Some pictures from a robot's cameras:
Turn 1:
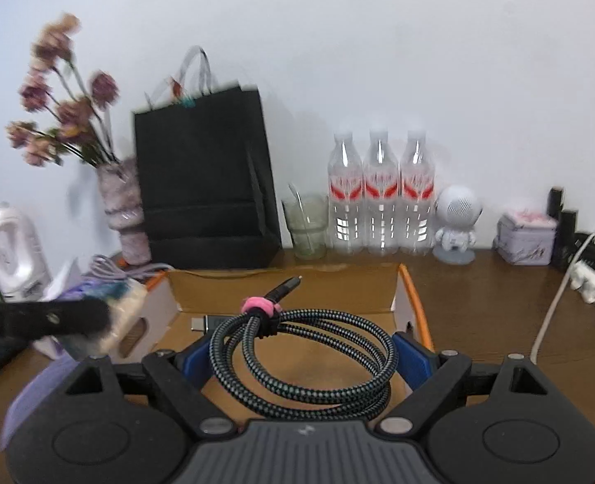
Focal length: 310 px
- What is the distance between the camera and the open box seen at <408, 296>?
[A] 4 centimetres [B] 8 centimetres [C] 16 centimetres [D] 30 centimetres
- D
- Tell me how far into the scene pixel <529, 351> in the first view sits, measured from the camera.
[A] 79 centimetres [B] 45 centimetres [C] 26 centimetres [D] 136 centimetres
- C
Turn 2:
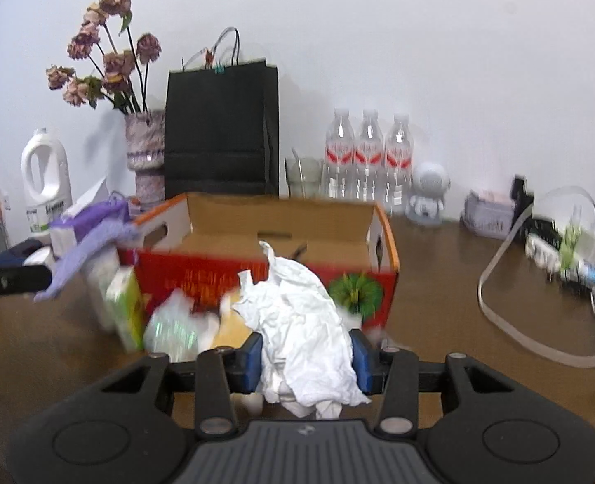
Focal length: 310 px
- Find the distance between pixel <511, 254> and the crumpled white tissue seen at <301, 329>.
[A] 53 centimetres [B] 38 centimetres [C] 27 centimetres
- A
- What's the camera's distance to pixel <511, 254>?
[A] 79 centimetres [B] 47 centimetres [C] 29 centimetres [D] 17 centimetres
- B
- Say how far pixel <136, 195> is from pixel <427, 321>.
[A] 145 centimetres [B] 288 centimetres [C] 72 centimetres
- C
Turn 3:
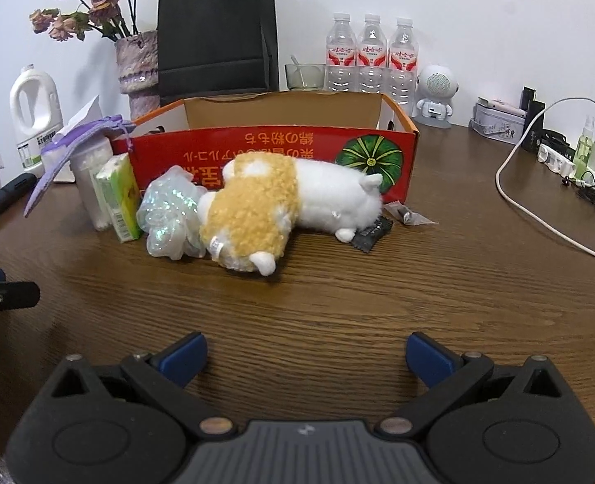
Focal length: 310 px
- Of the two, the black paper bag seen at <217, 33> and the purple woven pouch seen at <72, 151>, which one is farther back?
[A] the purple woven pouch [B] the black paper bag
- B
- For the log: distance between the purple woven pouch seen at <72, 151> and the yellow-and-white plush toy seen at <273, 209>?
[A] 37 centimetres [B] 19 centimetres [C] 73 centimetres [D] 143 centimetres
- B
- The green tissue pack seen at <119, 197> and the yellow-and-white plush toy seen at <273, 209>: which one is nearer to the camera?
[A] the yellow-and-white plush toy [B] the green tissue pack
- A
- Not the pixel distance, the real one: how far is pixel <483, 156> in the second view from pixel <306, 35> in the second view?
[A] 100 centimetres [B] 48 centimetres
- B
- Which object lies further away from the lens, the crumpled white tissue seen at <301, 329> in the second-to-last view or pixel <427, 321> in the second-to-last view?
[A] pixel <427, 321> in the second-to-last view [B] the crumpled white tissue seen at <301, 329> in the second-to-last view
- A
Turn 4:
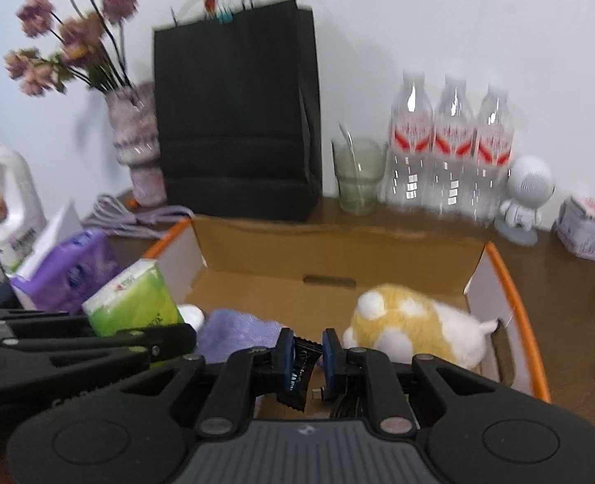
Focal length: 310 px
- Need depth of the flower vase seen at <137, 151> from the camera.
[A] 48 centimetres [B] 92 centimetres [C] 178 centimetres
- A
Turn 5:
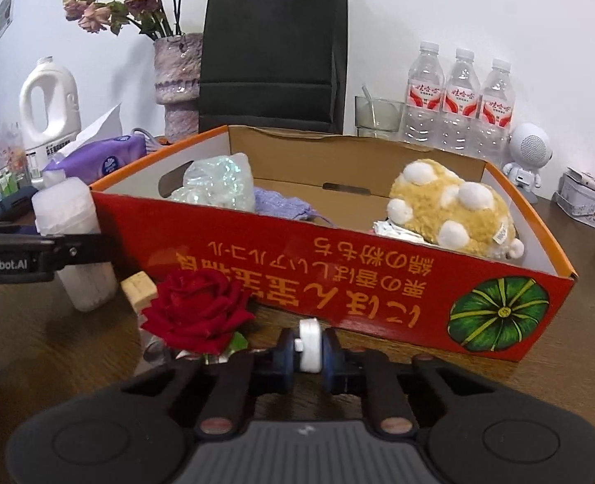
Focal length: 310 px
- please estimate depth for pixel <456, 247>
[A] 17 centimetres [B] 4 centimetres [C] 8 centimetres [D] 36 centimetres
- A
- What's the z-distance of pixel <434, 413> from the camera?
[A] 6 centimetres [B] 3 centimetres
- A
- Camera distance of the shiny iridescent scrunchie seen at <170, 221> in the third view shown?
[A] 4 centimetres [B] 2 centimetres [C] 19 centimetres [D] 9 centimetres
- C
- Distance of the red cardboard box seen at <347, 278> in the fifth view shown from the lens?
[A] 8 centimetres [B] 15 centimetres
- B
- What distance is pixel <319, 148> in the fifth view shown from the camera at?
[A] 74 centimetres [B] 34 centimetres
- B
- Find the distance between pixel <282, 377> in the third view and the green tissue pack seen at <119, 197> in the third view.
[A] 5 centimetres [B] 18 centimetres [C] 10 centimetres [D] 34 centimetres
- B
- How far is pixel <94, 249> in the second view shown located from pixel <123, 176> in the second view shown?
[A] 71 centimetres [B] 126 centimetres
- A
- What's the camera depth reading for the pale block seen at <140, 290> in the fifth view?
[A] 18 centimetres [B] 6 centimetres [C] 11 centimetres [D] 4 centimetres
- A
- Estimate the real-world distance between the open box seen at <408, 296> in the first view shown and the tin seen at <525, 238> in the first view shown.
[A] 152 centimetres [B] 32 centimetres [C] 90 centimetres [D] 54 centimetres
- B
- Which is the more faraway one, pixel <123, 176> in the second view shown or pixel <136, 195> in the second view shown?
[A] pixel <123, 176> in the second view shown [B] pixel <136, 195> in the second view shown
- A
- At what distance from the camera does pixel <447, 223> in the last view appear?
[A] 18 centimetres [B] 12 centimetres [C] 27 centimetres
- A
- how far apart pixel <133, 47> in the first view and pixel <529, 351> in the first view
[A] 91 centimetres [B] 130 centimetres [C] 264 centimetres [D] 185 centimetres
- A
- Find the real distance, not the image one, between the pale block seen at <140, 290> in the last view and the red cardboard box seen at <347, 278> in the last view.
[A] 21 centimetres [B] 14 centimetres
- B
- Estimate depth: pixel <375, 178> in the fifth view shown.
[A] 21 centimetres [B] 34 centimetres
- B
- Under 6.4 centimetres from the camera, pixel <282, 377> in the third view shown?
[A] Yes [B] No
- B
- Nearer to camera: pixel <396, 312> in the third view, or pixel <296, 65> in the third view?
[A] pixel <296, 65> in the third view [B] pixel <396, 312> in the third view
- B
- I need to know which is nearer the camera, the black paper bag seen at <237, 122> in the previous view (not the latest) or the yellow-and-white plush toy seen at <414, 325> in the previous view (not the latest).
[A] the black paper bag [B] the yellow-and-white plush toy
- B
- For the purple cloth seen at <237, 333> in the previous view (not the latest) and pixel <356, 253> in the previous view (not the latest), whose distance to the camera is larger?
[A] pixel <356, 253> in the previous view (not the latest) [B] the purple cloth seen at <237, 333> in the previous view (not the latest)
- A
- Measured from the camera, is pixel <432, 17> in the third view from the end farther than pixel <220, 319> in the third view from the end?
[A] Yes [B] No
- A
